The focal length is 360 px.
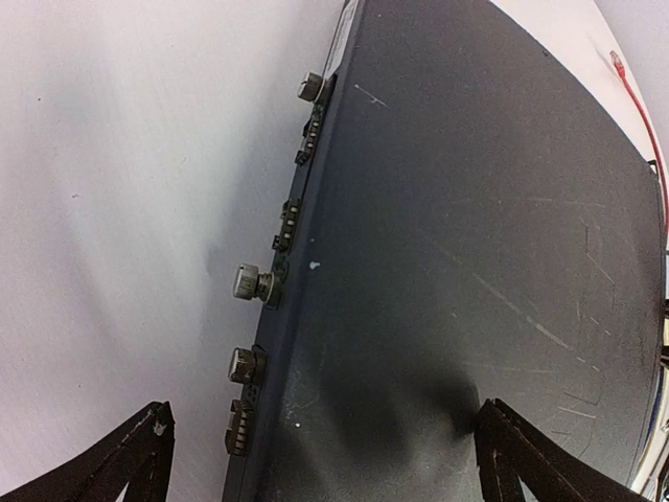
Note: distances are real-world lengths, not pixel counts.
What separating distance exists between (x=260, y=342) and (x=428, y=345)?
0.159 feet

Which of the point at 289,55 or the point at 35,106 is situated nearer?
the point at 35,106

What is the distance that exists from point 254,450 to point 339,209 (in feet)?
0.21

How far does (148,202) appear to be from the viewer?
110mm

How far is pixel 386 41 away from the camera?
9.9 cm

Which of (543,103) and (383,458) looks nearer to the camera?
(383,458)

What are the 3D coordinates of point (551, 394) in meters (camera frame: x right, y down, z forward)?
(0.088, 0.058, 0.111)

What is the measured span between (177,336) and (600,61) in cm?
46.5

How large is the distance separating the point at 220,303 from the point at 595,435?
0.618ft

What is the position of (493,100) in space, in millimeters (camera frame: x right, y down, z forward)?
(62, -53, 114)

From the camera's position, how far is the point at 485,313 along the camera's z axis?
0.10 m

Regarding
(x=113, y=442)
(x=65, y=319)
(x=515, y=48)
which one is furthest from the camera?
(x=515, y=48)

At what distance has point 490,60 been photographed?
0.387ft

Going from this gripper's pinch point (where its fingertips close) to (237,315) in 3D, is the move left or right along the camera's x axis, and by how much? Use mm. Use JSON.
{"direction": "left", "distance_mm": 29}

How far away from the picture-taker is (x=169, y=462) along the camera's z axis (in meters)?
0.09

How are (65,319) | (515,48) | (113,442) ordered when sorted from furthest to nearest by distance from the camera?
(515,48) > (65,319) > (113,442)

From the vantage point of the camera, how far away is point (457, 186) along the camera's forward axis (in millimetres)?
100

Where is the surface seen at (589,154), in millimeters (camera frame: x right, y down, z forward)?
(133, -45, 141)

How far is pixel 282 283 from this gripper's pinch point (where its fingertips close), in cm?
4.4

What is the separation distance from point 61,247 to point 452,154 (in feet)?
0.42

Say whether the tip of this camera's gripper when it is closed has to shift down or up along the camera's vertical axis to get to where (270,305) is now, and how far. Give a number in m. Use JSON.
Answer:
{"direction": "up", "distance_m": 0.036}

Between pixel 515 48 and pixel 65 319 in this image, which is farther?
pixel 515 48

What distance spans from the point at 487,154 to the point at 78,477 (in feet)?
0.47

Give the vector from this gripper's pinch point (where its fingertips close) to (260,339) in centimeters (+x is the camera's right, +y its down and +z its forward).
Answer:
(-1.9, -2.4, 1.2)

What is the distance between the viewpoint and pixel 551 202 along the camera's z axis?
0.12 m

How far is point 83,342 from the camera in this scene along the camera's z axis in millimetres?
96

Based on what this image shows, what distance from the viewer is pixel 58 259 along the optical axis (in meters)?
0.10
